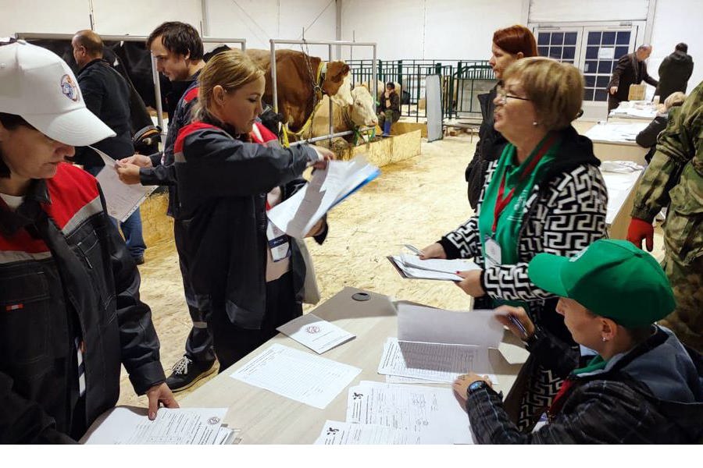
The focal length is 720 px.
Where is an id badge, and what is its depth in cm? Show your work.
Location: (277, 242)
Opposite edges: (269, 220), (283, 258)
Apparent size = √((283 − 269)² + (258 − 220)²) = 40 px
True size ≈ 11.9 cm
Depth = focal length × true size ÷ apparent size = 720 × 11.9 ÷ 40 = 214.2 cm
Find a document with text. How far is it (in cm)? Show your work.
Location: (160, 427)
Opposite edges: (88, 430), (221, 425)
Apparent size = √((221 − 88)² + (430 − 425)²) = 133 px
True size ≈ 27.2 cm
Depth = focal length × true size ÷ apparent size = 720 × 27.2 ÷ 133 = 147.2 cm
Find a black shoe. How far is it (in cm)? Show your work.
Location: (187, 374)
Opposite edges: (166, 383), (214, 363)
Apparent size = √((214 − 166)² + (383 − 363)²) = 52 px
True size ≈ 19.0 cm
Depth = focal length × true size ÷ apparent size = 720 × 19.0 ÷ 52 = 263.1 cm
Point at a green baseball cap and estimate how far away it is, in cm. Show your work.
Location: (608, 281)
Opposite edges: (530, 263), (672, 297)
Apparent size = √((672 − 530)² + (297 − 263)²) = 146 px
True size ≈ 28.3 cm
Depth = focal length × true size ÷ apparent size = 720 × 28.3 ÷ 146 = 139.6 cm
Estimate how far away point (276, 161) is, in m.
1.967
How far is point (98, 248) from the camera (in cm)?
150.4
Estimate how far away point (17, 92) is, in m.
1.283
